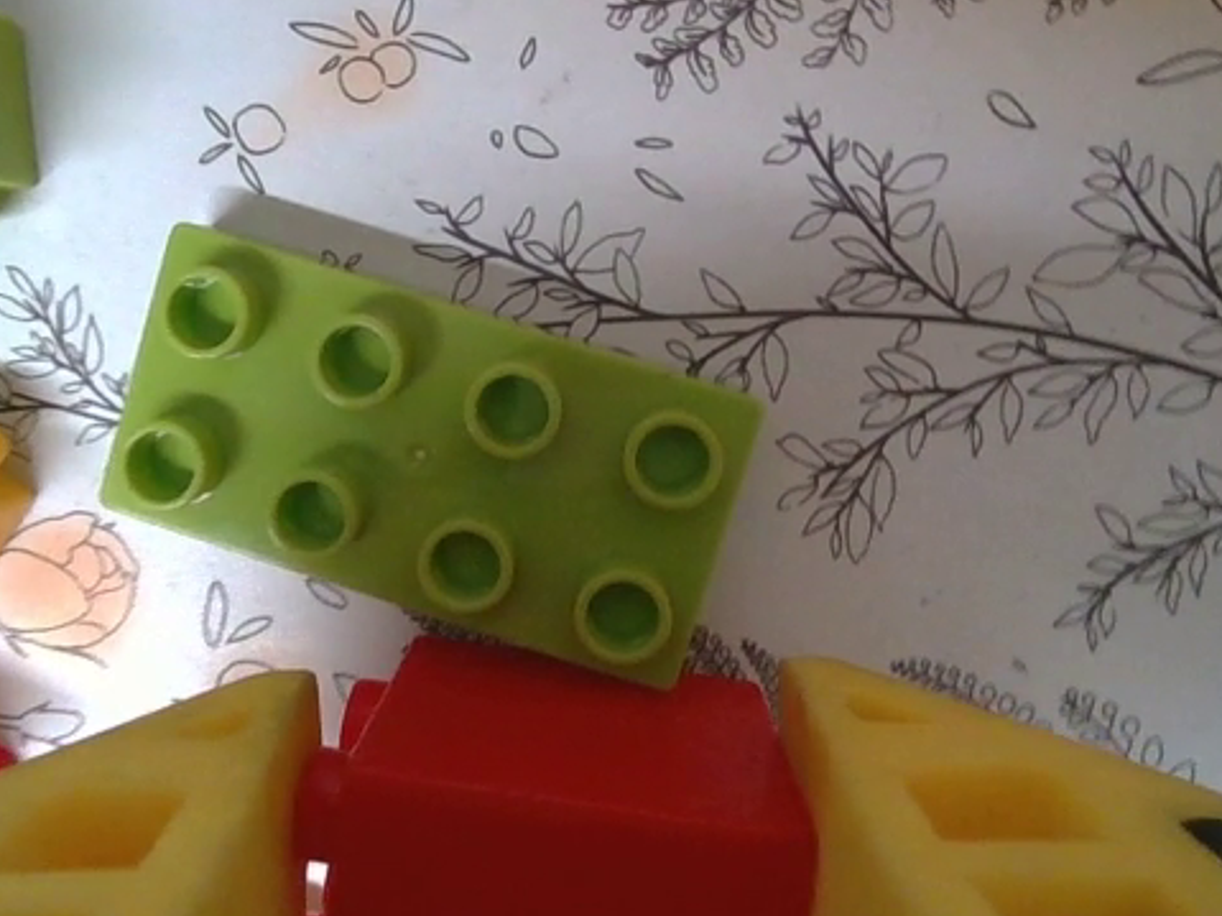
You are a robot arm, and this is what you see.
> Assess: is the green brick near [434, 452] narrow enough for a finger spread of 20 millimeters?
No
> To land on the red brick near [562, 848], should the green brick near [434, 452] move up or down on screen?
Down
